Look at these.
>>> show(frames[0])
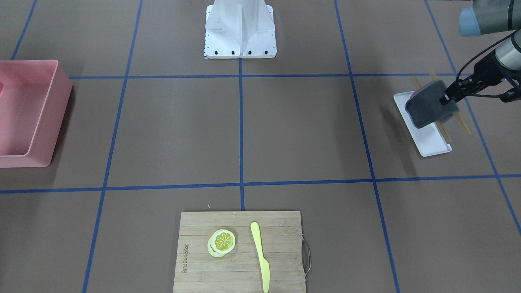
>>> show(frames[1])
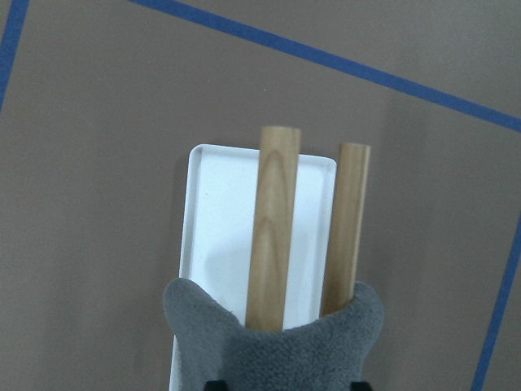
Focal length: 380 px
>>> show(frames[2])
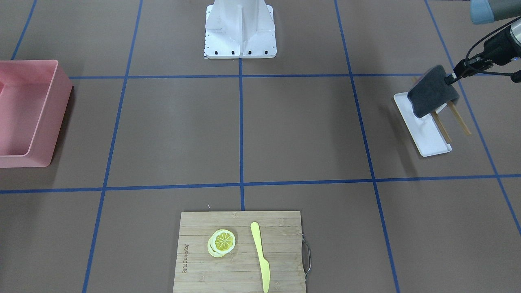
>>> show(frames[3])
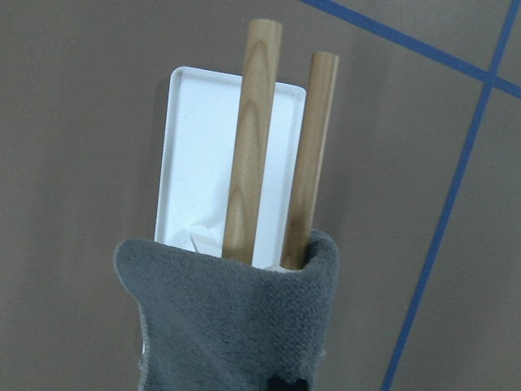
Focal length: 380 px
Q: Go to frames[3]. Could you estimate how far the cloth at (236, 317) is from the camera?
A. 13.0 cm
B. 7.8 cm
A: A. 13.0 cm
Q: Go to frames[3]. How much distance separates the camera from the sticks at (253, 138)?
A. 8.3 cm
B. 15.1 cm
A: B. 15.1 cm
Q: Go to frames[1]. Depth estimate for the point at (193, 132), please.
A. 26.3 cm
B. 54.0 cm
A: A. 26.3 cm
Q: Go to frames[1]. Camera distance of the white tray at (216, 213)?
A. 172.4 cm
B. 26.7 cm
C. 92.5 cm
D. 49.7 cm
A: B. 26.7 cm
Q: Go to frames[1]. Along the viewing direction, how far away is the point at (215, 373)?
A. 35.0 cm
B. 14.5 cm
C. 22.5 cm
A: B. 14.5 cm
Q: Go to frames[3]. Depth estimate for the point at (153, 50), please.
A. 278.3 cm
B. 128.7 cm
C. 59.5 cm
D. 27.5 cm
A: D. 27.5 cm
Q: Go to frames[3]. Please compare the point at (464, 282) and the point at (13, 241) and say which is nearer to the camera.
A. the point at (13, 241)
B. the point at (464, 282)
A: A. the point at (13, 241)
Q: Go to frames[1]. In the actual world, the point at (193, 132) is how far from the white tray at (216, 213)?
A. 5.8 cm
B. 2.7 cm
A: A. 5.8 cm
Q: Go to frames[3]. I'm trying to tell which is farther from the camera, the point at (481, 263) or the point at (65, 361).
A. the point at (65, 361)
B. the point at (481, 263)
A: B. the point at (481, 263)
